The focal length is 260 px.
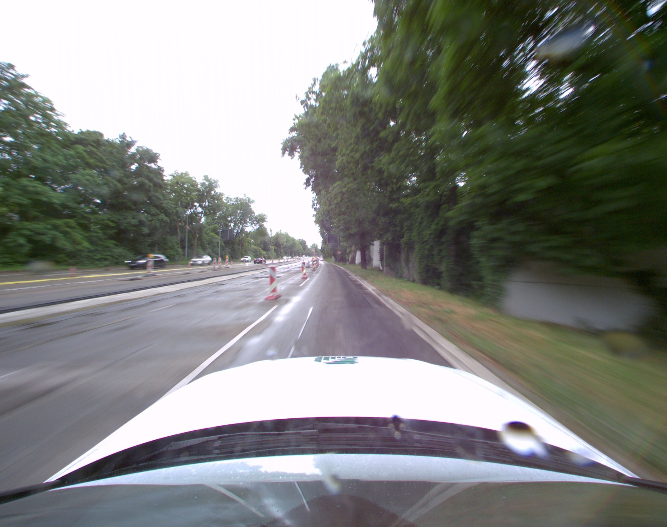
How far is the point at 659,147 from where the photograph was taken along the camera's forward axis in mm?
4004

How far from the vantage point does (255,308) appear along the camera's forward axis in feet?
26.4

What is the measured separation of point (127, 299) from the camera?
32.5 ft

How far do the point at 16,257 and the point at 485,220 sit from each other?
108 feet

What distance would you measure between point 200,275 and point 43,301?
11.7 meters

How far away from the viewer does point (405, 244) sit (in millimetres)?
17036

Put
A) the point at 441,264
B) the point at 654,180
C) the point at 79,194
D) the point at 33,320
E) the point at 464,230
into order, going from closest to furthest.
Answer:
the point at 654,180
the point at 33,320
the point at 441,264
the point at 464,230
the point at 79,194

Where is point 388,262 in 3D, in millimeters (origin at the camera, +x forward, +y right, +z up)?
(25222, 5237, 150)

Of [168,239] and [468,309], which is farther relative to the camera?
[168,239]

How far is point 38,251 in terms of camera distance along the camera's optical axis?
2541 centimetres

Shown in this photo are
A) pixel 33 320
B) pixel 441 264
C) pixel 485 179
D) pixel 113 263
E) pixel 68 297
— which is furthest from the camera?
pixel 113 263

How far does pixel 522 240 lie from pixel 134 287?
15.4 meters

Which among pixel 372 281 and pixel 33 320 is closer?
pixel 33 320

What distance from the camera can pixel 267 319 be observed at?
6562 millimetres

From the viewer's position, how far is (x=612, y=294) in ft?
20.4

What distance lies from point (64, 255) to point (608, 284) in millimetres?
36197

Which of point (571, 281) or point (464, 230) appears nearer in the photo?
point (571, 281)

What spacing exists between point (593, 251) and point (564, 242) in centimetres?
53

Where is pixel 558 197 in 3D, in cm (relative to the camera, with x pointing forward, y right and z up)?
(587, 501, 147)

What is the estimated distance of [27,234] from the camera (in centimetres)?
2130

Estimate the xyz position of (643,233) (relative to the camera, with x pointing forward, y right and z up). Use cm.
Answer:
(476, 557, 53)

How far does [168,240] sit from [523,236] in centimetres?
4670

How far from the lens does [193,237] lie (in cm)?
4800
